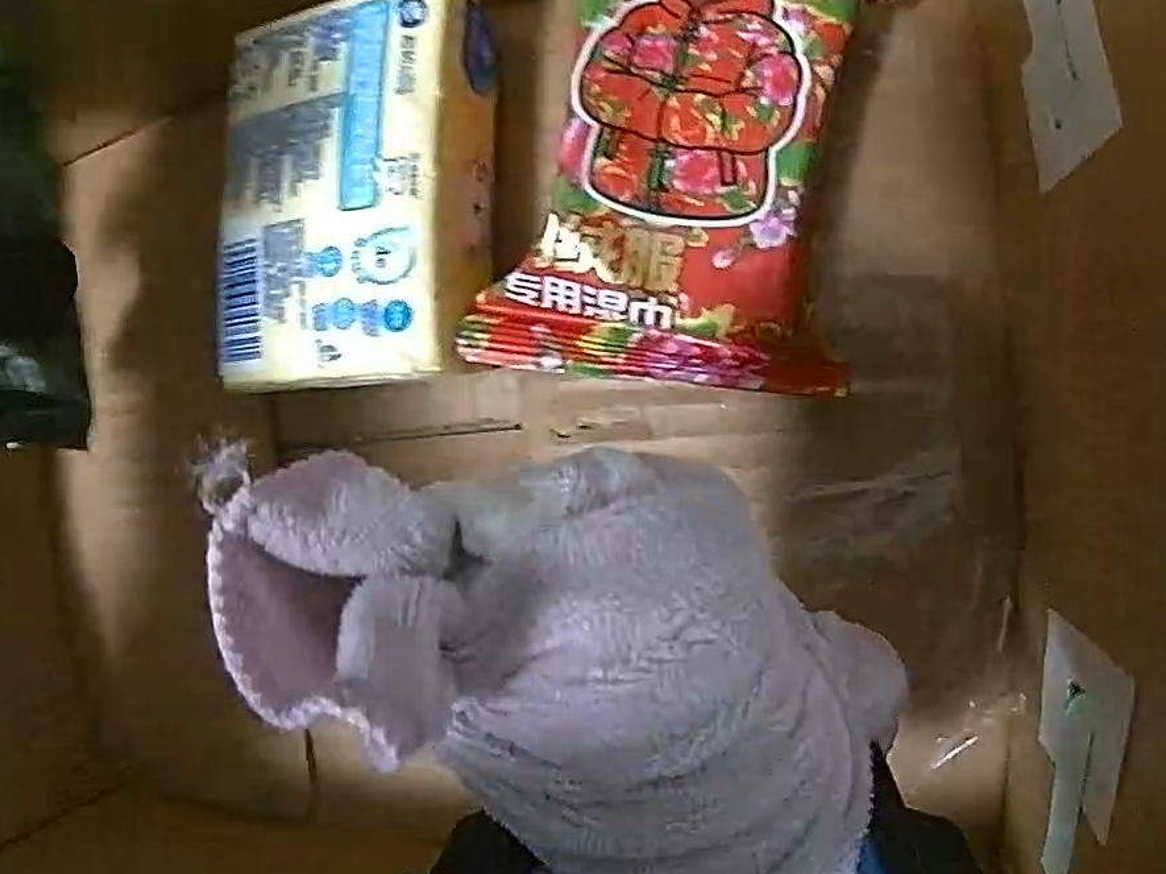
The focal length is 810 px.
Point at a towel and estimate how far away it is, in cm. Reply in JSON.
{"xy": [588, 633], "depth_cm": 7.5}
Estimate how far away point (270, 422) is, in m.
0.21
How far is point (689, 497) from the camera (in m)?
0.09
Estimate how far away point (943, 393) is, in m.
0.17
